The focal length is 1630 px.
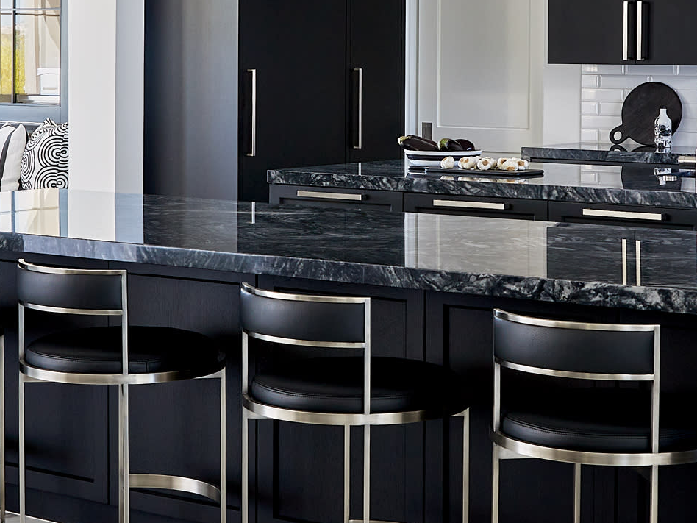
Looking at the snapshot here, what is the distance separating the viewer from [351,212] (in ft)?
15.7

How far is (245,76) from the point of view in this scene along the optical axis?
7.88 meters

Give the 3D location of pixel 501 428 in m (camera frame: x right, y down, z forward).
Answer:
(0.30, 0.32, 3.16)

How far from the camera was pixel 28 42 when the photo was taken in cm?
1073

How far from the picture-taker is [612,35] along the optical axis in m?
8.13

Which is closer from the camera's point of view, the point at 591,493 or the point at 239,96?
the point at 591,493

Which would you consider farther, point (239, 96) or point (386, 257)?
point (239, 96)

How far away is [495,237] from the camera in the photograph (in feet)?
13.4

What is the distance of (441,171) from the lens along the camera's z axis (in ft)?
20.3

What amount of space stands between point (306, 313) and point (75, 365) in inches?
28.1

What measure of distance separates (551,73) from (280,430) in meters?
5.00

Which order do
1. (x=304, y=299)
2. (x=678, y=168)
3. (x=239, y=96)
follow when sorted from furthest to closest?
(x=239, y=96)
(x=678, y=168)
(x=304, y=299)

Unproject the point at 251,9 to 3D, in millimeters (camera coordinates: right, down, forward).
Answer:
(-472, -1220, 7858)

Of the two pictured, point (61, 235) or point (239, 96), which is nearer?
point (61, 235)

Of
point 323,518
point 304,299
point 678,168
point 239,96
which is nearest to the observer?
point 304,299

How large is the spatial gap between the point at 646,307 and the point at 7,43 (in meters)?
8.27

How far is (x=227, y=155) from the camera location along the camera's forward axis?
7904 mm

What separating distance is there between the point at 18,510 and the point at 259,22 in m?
3.87

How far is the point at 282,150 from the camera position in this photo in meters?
8.09

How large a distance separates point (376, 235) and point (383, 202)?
6.67 feet

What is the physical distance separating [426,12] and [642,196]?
3.90 metres

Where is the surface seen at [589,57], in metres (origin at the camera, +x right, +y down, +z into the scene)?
(1.22, -1.04, 8.23)

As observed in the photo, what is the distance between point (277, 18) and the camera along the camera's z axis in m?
8.02
